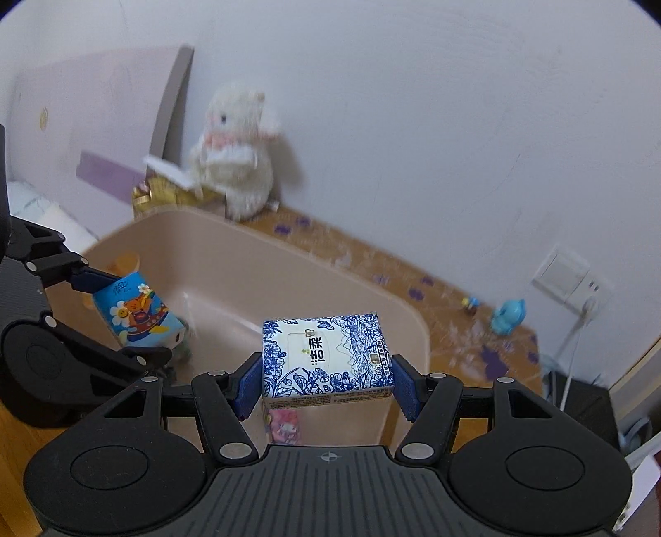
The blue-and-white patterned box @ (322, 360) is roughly 55 mm across.
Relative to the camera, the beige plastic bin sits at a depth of 325 mm.
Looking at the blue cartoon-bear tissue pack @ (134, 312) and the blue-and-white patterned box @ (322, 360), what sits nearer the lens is the blue-and-white patterned box.
